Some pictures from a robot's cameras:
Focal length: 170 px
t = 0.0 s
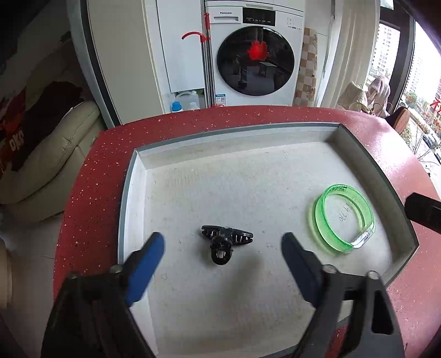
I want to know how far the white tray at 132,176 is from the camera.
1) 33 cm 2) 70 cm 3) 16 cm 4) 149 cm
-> 3
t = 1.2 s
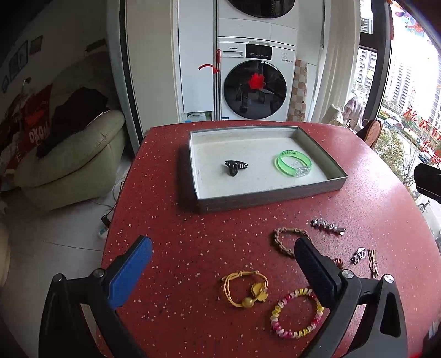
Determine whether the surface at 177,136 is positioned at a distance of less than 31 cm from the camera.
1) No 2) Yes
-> 1
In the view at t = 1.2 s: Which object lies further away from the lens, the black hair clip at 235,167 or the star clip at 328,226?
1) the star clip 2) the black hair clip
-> 2
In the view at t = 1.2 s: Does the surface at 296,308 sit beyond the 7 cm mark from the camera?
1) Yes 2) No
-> 1
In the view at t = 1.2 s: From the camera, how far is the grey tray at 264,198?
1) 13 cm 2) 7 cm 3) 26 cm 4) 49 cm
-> 3
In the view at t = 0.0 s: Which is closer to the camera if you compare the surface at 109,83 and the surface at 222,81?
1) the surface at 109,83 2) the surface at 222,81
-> 1
